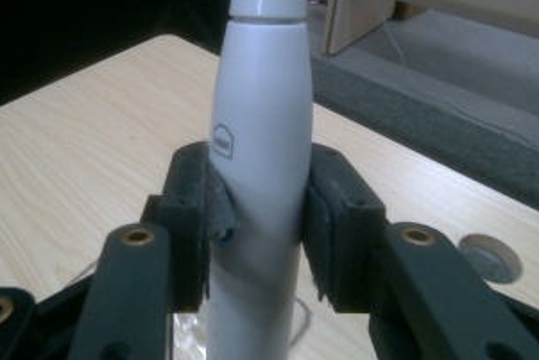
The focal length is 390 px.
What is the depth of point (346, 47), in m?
1.719
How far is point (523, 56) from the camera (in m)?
1.634
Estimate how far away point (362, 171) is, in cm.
41.9
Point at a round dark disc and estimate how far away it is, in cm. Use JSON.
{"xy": [489, 257], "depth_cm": 34.9}
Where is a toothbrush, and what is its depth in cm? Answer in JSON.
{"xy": [260, 165], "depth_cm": 8.5}
